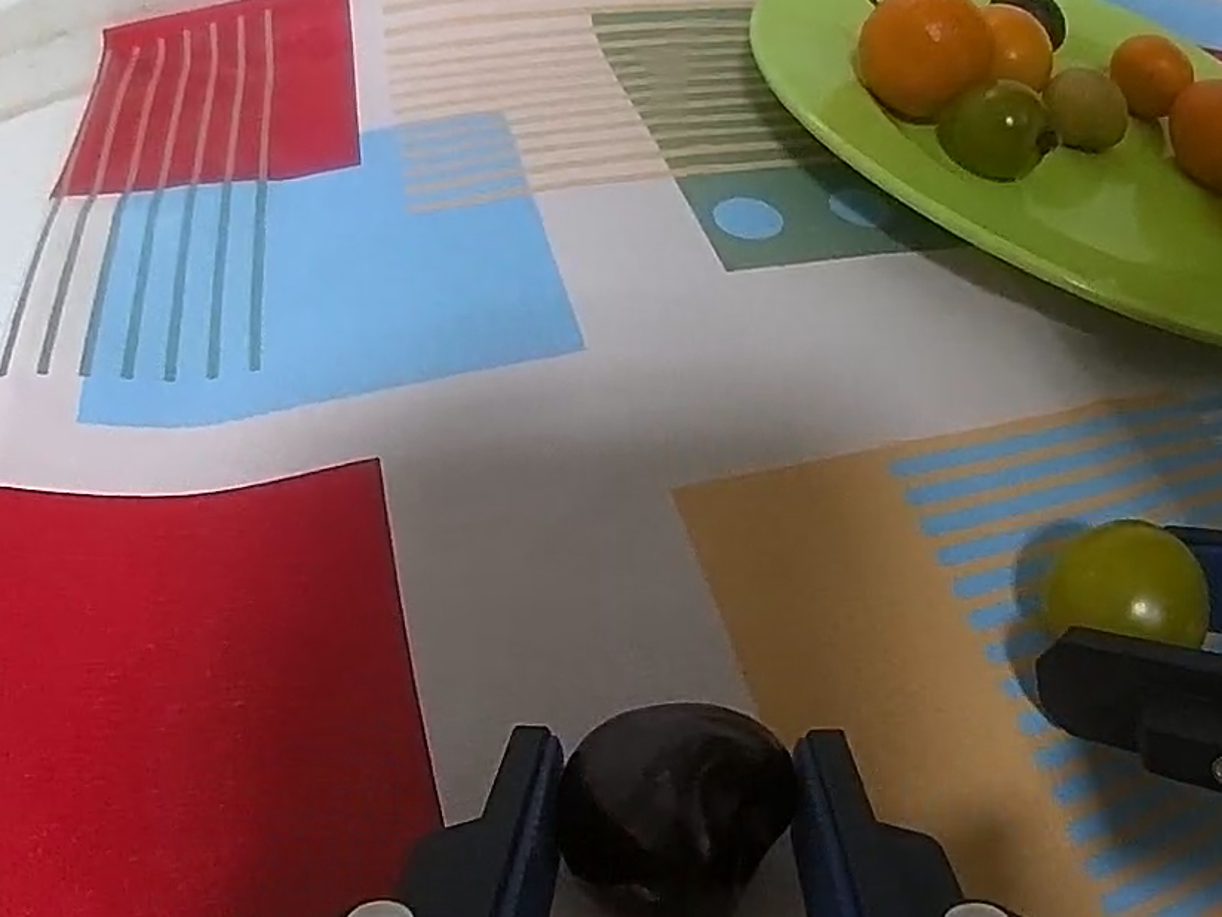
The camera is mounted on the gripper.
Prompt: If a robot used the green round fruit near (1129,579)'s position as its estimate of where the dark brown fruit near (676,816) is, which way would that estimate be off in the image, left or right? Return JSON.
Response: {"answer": "right"}

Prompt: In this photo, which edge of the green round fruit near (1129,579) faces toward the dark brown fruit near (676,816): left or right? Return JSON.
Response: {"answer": "left"}

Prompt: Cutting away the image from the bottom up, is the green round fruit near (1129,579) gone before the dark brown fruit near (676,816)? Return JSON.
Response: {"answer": "no"}

